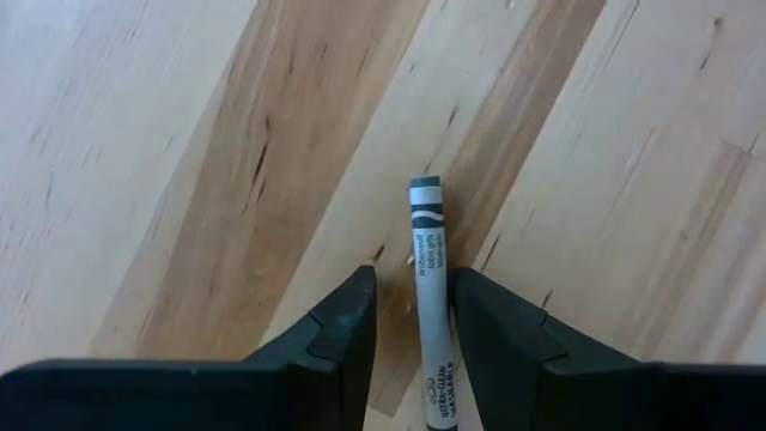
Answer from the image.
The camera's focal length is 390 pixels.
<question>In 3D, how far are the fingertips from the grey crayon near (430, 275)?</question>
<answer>0.3 inches</answer>
